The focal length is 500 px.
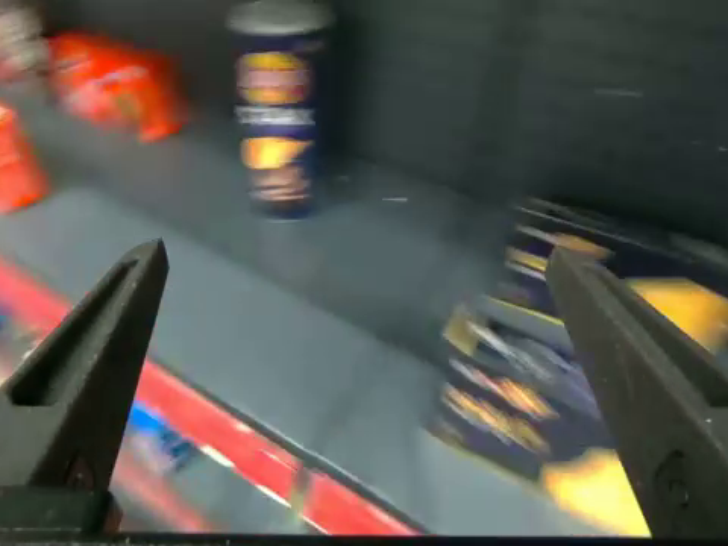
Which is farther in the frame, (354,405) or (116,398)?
(354,405)

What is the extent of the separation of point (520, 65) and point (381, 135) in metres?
0.152

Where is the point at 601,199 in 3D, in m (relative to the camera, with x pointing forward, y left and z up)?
(0.463, -0.213, 0.066)

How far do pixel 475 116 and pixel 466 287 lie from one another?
15.9 centimetres

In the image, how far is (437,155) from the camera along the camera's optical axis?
50.5 centimetres

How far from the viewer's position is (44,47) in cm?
64.8

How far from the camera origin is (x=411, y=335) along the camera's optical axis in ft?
1.430

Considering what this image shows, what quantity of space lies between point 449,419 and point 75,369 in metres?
0.311

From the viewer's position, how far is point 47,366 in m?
0.080

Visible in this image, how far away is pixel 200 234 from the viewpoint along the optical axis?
50.8 cm

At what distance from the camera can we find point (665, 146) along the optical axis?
41.4 cm

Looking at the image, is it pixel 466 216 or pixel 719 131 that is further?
pixel 466 216

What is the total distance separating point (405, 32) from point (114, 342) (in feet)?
1.404

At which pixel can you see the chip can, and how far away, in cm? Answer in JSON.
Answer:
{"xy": [279, 112], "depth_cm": 45.0}

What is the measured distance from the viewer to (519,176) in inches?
18.98

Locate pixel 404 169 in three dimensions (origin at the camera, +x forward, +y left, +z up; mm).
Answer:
(532, -42, 110)

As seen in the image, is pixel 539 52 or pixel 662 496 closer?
pixel 662 496

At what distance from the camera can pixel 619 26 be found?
0.376 m
